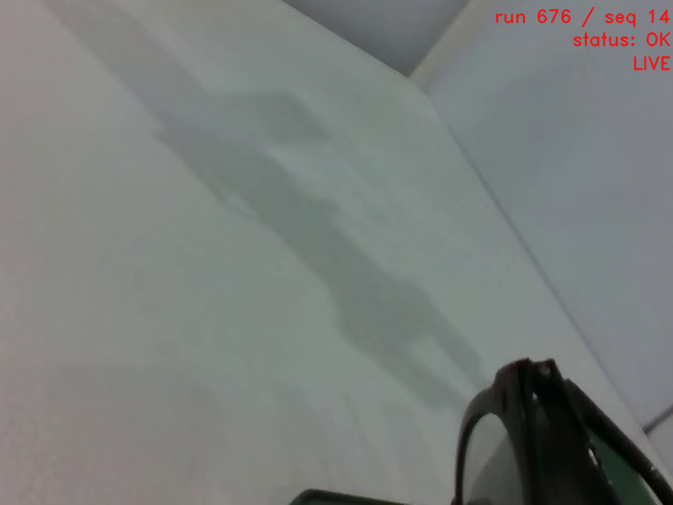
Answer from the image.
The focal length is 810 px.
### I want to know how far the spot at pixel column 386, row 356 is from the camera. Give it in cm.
35.4cm

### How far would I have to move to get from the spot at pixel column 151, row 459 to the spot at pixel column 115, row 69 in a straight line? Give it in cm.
22.2cm

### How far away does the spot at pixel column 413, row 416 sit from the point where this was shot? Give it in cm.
33.2cm

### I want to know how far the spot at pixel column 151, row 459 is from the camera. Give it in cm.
22.6cm

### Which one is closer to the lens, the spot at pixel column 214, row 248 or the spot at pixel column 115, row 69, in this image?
The spot at pixel column 214, row 248

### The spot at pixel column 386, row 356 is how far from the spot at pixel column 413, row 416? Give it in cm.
3.2cm

